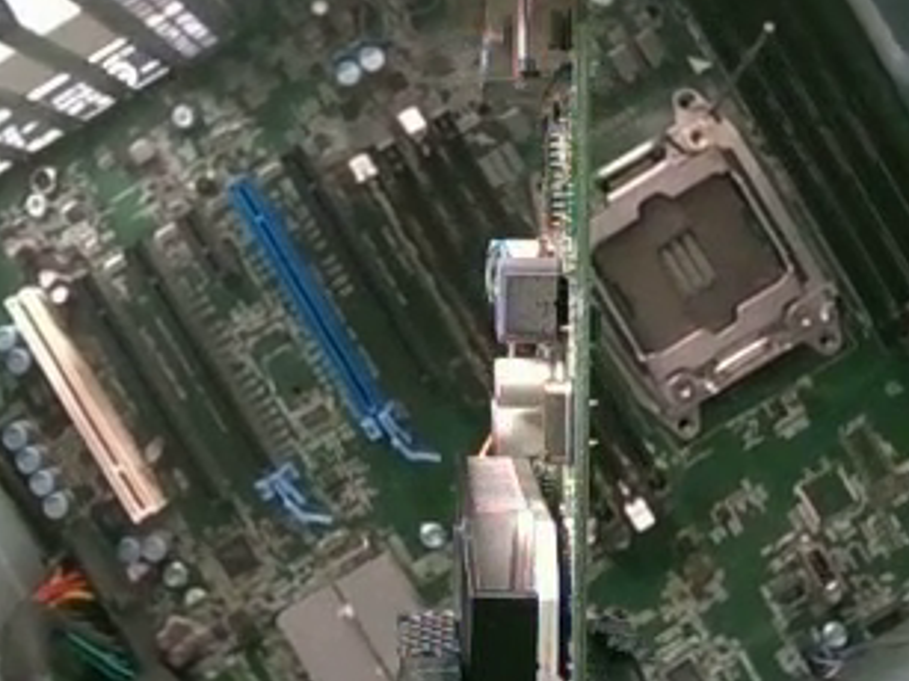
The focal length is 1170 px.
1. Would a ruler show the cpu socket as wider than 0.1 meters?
no
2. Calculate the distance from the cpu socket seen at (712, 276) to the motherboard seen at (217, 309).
0.167 meters
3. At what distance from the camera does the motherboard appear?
0.396 meters
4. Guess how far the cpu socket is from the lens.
0.392 meters
